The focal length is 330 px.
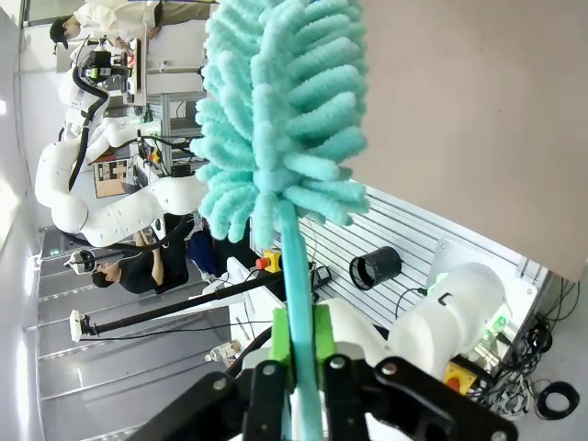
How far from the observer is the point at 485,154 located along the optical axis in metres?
0.396

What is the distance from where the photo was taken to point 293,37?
11.8cm

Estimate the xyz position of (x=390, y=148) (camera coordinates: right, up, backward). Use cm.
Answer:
(19.1, 14.9, -57.8)

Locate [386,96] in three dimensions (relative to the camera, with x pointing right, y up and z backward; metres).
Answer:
(0.182, 0.240, -0.551)

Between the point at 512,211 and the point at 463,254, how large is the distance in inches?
7.06

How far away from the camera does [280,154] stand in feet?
0.401

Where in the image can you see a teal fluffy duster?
(276, 110)

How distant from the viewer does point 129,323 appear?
60.0 cm

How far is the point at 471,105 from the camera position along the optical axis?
1.300ft

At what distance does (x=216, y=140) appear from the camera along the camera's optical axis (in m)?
0.130

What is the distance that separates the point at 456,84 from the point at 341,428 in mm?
488

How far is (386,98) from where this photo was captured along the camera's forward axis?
1.811 ft

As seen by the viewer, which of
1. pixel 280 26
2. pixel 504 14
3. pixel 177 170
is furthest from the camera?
pixel 177 170

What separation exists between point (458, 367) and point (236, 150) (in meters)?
0.557

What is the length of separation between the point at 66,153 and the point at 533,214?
1102 mm

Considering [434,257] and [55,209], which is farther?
[55,209]

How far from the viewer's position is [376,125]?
1.958 feet

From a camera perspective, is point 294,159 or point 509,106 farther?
point 509,106
